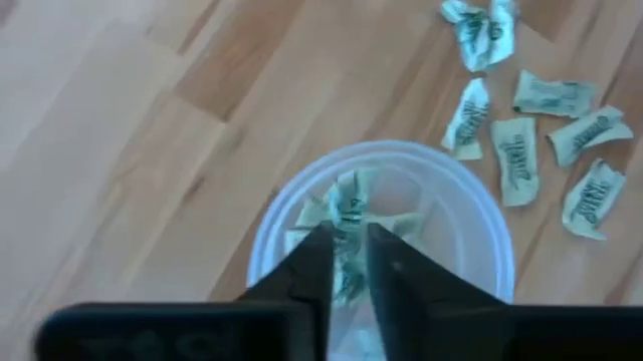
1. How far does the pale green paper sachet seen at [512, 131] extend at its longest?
around 6.0 centimetres
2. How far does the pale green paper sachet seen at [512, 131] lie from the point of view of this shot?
around 22.6 centimetres
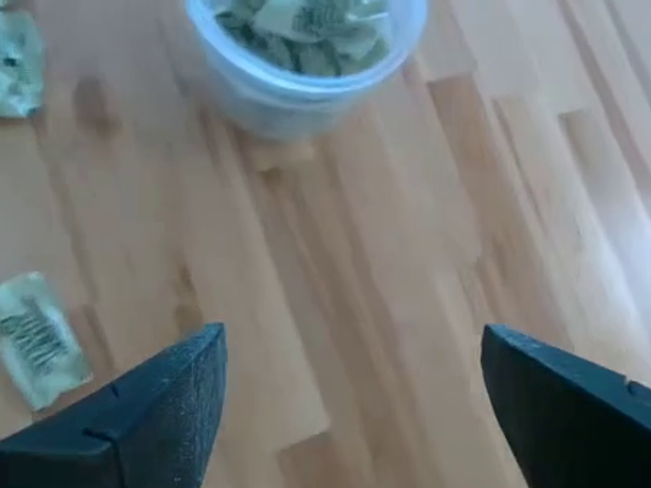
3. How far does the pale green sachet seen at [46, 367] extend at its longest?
around 5.8 centimetres
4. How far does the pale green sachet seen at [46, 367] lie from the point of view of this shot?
around 21.6 centimetres
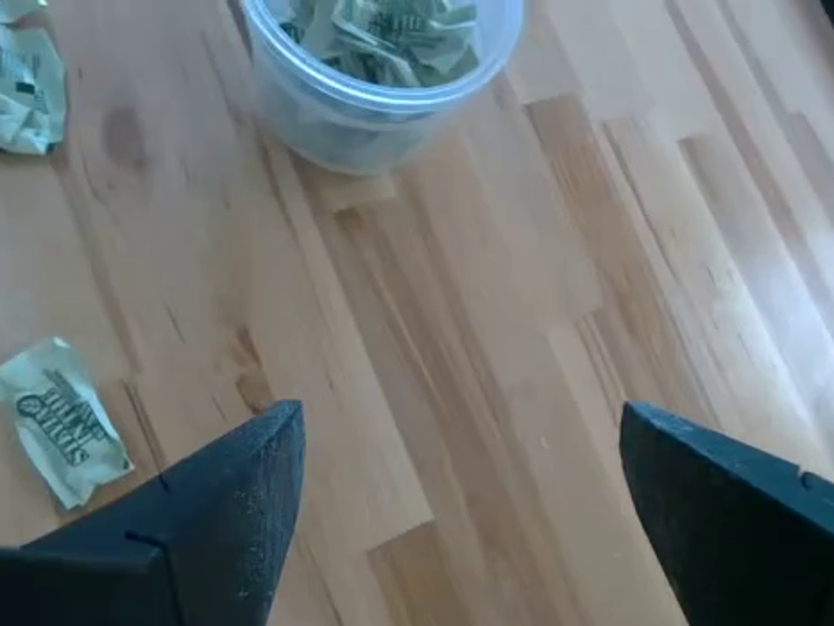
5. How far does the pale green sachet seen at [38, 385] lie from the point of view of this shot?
around 21.7 centimetres
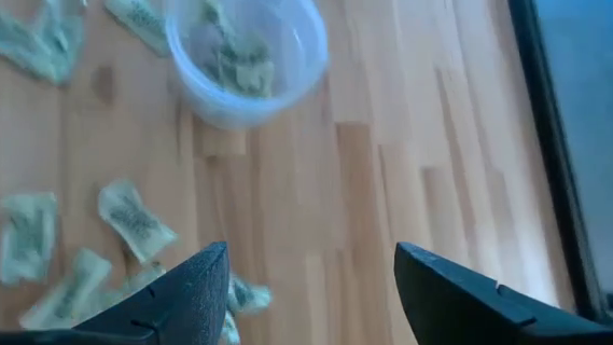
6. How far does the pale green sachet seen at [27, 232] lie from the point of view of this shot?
around 23.3 centimetres
